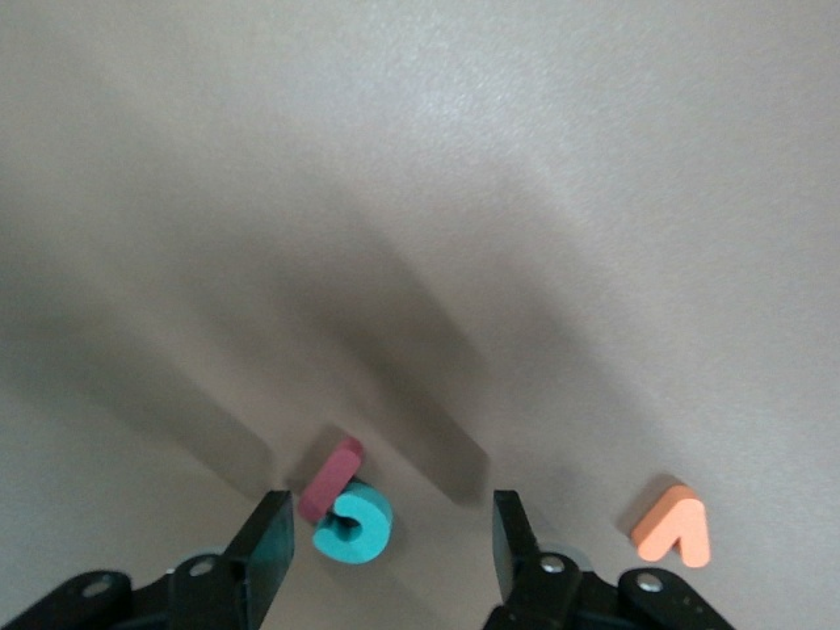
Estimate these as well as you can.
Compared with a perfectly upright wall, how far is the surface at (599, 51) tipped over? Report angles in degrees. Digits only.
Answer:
90
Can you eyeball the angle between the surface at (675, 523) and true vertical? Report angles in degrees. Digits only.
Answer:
88
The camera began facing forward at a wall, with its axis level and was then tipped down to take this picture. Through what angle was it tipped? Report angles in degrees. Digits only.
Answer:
76
